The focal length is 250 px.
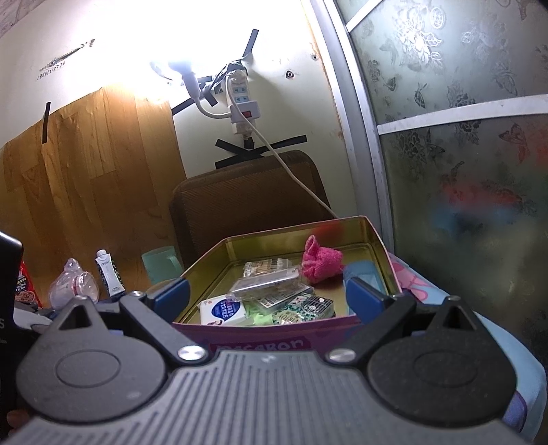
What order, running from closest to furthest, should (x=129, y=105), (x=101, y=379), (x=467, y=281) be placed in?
(x=101, y=379), (x=467, y=281), (x=129, y=105)

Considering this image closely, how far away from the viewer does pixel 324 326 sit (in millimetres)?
200

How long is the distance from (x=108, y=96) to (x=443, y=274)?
34.87 inches

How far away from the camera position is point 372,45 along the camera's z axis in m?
0.423

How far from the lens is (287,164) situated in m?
0.579

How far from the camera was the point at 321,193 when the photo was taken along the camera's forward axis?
610 mm

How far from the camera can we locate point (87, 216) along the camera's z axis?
1.799ft

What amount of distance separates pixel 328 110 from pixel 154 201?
1.625 ft

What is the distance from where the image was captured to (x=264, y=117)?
584 mm

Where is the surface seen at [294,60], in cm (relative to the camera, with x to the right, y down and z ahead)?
(7.0, -41.1, 56.7)

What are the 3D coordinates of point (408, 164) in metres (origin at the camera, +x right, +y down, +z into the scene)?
(0.296, -0.112, 0.465)

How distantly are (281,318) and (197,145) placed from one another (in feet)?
1.469

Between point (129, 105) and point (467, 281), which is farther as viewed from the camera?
point (129, 105)

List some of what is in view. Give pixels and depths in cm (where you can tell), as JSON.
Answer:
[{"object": "pink biscuit tin", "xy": [260, 330], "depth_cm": 21.4}, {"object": "clear flat case", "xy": [267, 284]}, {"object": "pink knitted cloth", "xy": [322, 261], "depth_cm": 37.2}, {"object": "white tissue pack", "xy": [223, 309], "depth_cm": 34.3}]

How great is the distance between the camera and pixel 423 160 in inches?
16.12

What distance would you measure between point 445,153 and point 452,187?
60 millimetres

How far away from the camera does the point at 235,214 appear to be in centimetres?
57.5

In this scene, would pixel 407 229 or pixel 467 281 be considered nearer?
pixel 467 281
